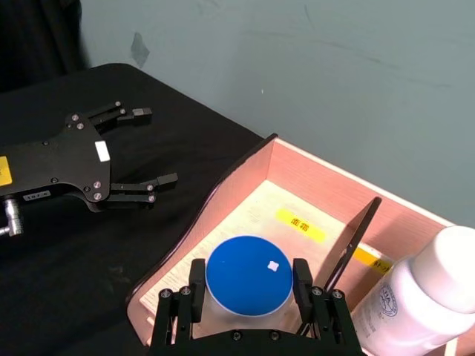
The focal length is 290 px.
### Now determine: the tiered storage box or the white cap, which is farther from the camera?
the tiered storage box

### Give me the width of the blue lid, please.
47 mm

